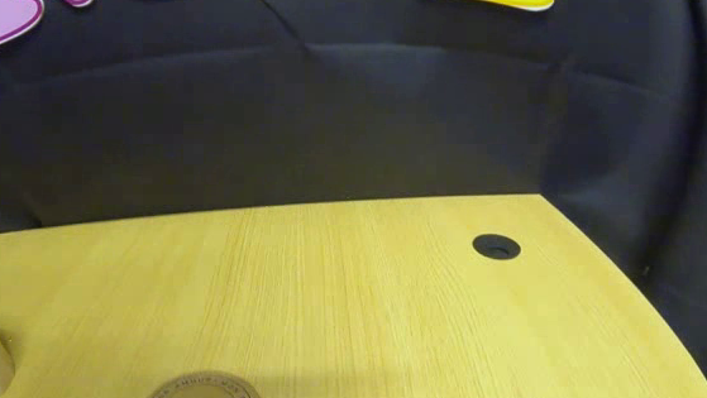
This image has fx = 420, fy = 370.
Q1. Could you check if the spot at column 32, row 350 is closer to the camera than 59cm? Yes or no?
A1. yes

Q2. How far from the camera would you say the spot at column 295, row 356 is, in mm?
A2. 286mm

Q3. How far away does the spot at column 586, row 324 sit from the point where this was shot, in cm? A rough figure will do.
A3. 31cm

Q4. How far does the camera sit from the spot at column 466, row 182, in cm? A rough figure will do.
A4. 54cm

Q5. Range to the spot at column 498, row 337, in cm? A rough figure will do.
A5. 30cm

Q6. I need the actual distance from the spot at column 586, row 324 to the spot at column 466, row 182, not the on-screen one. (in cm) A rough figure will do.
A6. 27cm

